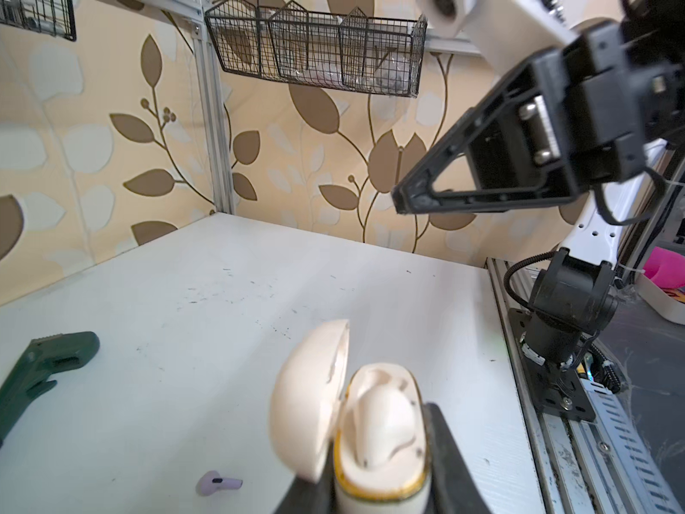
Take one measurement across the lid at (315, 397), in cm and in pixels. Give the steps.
Actual span ≈ 1.7 cm
Opposite edges: (274, 386), (340, 404)
Apparent span = √((340 - 274)² + (404 - 386)²) = 68 px
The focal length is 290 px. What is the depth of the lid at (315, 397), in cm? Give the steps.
Depth = focal length × actual span / apparent span = 290 × 1.7 / 68 = 7.2 cm
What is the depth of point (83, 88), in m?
0.47
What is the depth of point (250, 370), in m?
0.35
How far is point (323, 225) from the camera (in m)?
0.79
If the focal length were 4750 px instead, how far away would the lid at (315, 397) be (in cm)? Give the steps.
Depth = focal length × actual span / apparent span = 4750 × 1.7 / 68 = 118.8 cm
